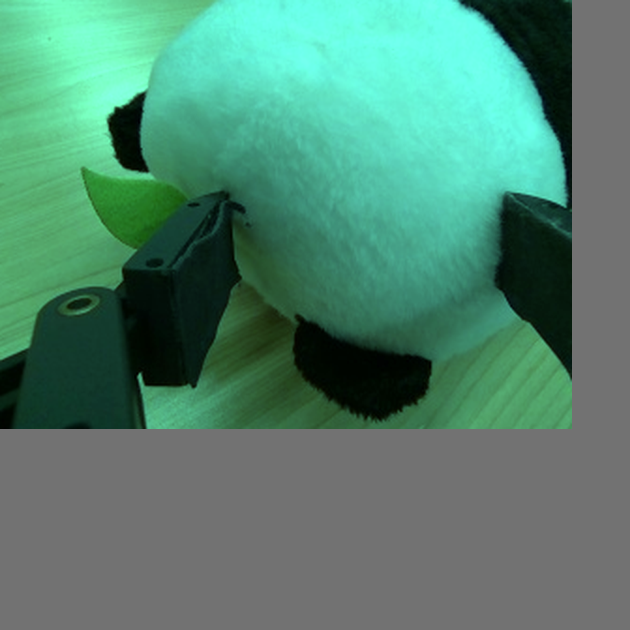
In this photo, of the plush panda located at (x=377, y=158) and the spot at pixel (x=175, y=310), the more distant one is the plush panda located at (x=377, y=158).
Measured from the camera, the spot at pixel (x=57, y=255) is 0.175 m away.
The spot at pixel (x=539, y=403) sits 0.153 m from the camera.
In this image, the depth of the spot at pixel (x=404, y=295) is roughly 0.108 m.
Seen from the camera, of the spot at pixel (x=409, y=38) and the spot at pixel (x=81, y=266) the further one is the spot at pixel (x=81, y=266).
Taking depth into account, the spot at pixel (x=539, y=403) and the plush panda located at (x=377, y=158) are 0.129 m apart.
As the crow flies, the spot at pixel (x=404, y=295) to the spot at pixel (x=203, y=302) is 0.056 m.
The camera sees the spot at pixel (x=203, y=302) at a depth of 0.079 m.
